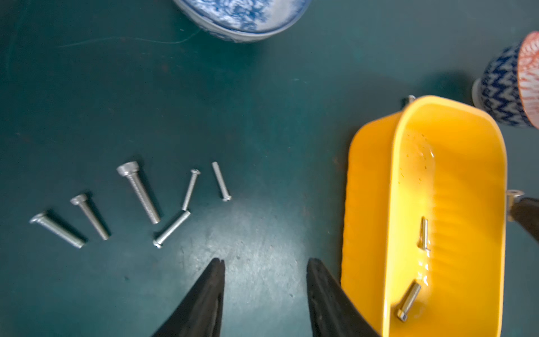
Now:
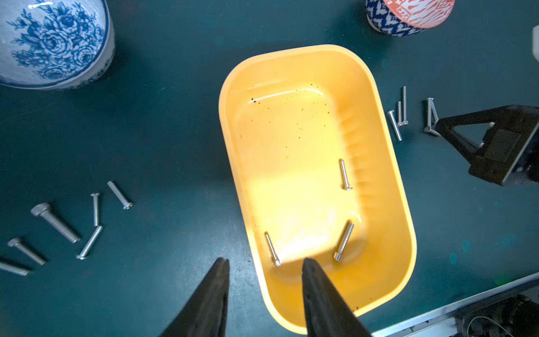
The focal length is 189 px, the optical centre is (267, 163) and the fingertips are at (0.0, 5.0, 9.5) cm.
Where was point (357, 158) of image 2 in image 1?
[442, 223]
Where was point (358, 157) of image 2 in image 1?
[444, 222]
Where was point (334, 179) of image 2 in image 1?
[413, 235]
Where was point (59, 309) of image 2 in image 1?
[106, 303]
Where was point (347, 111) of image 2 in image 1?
[446, 174]
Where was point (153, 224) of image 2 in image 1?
[243, 228]
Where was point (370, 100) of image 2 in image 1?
[494, 176]
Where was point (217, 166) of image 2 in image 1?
[322, 184]
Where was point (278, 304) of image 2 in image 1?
out of view
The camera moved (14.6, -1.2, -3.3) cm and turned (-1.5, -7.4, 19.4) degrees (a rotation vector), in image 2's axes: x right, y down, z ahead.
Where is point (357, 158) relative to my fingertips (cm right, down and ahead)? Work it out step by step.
In image 1: (442, 223)
Lens distortion: small
Without the rotation = (442, 223) rotated by (1.5, 7.4, -19.4) degrees = (504, 152)
Shift in x = 504 − 357 = 147 px
Pixels from centre = 504 − 267 = 237 px
Depth = (focal length × move right − pixels from centre × move ahead) ÷ shift = (189 × 14.6 − 237 × (-3.3)) ÷ 147 = (2759.4 − (-782.1)) ÷ 147 = 3541.5 ÷ 147 = 24.1 cm
Right of the camera = (x − centre x) × depth ÷ focal length = (357 − 267) × 24.1 ÷ 189 = 11.5 cm
Down from the camera = (y − centre y) × depth ÷ focal length = (158 − 163) × 24.1 ÷ 189 = -0.6 cm
From the fingertips = (right, down, depth) − fingertips = (11.5, -0.6, 24.1) − (0.0, 5.0, 9.5) = (11.5, -5.6, 14.6) cm
Between the fingers? no
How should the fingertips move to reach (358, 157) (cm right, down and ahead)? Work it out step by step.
In image 1: (444, 222)
Lens distortion: small
Without the rotation = (444, 222) rotated by (1.5, 7.4, -19.4) degrees = (506, 150)
Shift in x = 506 − 358 = 148 px
Pixels from centre = 506 − 267 = 239 px
Depth = (focal length × move right − pixels from centre × move ahead) ÷ shift = (189 × 14.6 − 239 × (-3.3)) ÷ 148 = (2759.4 − (-788.7)) ÷ 148 = 3548.1 ÷ 148 = 24.0 cm
Right of the camera = (x − centre x) × depth ÷ focal length = (358 − 267) × 24.0 ÷ 189 = 11.6 cm
Down from the camera = (y − centre y) × depth ÷ focal length = (157 − 163) × 24.0 ÷ 189 = -0.8 cm
From the fingertips = (right, down, depth) − fingertips = (11.6, -0.8, 24.0) − (0.0, 5.0, 9.5) = (11.6, -5.8, 14.5) cm
Between the fingers? no
